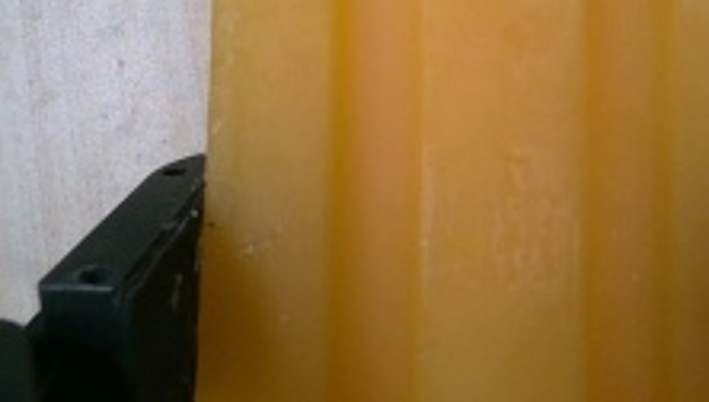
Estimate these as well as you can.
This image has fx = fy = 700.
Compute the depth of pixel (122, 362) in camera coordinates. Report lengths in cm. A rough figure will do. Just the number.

7

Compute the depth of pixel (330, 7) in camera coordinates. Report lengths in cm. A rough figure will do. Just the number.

8

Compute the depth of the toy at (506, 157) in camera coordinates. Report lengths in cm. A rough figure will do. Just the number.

8

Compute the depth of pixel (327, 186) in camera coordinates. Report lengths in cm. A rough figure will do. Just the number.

8

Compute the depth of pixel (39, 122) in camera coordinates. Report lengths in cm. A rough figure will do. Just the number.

17

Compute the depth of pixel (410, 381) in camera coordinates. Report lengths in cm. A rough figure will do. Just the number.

8

